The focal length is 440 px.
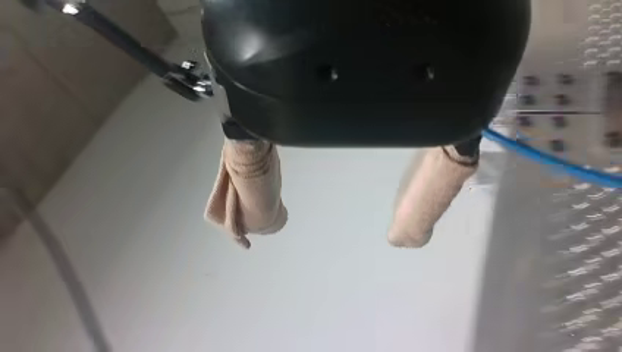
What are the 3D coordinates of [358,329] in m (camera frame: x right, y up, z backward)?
(0.106, -0.349, -1.117)

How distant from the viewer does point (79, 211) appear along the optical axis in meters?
1.895

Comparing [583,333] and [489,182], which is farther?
[489,182]

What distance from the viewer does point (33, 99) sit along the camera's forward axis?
79.50 inches

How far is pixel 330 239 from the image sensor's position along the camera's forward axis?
1.323 m

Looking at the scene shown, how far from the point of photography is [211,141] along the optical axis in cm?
188.2

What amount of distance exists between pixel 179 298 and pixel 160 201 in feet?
1.625

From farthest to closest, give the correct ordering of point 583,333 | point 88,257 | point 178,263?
point 88,257, point 178,263, point 583,333

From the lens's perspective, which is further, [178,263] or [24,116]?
[24,116]

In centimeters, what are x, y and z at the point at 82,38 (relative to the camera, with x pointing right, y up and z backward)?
(-117.1, 75.8, -224.4)

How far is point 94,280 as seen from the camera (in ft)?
5.201

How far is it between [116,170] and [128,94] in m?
0.687

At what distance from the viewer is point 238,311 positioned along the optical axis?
4.210 ft

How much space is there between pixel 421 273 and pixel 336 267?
236mm

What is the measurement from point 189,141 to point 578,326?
182.9 cm

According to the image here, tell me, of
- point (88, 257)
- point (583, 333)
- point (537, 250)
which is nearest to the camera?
point (583, 333)

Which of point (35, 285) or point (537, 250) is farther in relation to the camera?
point (35, 285)

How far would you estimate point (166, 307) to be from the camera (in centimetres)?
138.1

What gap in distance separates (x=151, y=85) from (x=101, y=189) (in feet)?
2.568

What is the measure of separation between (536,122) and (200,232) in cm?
130.6

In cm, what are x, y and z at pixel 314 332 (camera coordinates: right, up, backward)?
(-0.4, -37.9, -118.7)

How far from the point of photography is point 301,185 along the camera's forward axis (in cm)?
152.1

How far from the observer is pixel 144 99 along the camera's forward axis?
2402 mm
